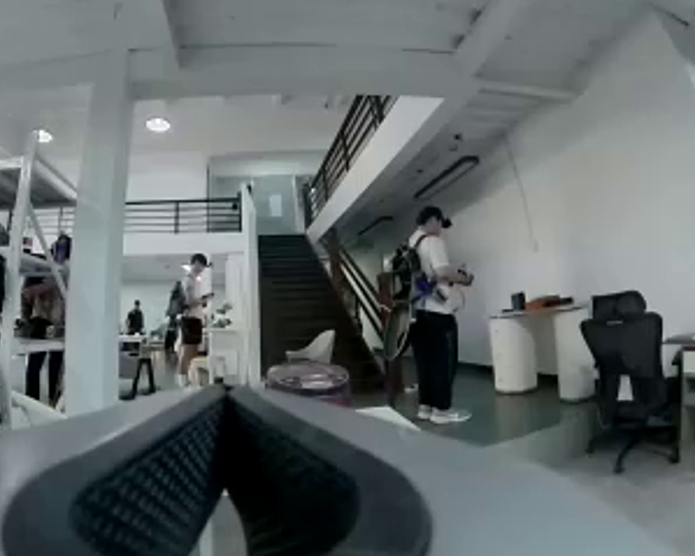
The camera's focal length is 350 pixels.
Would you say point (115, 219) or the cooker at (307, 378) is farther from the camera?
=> Point (115, 219), I'd say.
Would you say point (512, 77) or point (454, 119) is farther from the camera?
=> Point (454, 119), I'd say.
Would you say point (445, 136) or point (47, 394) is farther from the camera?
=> Point (445, 136), I'd say.
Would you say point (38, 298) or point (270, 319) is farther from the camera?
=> Point (270, 319), I'd say.
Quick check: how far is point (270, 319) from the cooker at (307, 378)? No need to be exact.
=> Best guess: 9 feet.
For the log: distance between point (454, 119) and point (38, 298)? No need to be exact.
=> It comes to 14 feet.
